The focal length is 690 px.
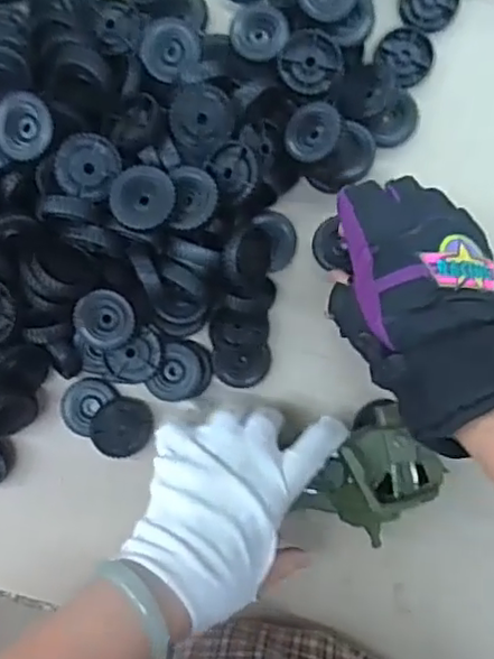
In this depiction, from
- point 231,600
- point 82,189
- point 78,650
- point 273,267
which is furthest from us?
point 273,267

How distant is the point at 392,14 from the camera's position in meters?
0.536

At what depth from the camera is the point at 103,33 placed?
20.46 inches

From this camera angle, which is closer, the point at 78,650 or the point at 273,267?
the point at 78,650

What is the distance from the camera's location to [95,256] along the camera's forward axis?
19.10 inches

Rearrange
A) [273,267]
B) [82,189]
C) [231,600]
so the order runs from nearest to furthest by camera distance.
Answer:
[231,600]
[82,189]
[273,267]

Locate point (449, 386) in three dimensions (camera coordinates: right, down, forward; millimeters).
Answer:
(112, 31, 387)

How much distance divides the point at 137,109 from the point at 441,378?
0.272 metres

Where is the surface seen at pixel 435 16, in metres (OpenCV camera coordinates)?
(0.141, -0.234, 0.531)

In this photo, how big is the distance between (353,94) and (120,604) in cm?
39.2

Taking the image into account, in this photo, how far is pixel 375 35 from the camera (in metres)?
0.533

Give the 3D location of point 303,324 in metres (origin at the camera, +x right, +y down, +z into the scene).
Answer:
(0.043, -0.004, 0.537)

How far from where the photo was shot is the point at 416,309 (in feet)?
1.341

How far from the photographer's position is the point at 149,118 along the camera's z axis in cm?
47.2

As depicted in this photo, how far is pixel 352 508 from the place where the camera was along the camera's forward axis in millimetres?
477

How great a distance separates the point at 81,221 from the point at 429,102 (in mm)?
275

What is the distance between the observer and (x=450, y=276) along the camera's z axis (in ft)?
1.388

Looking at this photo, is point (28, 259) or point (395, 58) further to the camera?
point (395, 58)

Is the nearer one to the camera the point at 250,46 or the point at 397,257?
the point at 397,257

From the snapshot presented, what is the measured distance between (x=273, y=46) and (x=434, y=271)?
211 millimetres

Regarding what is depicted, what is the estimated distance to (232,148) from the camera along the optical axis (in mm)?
478

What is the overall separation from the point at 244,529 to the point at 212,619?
0.054m

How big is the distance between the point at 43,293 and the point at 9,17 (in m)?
0.225
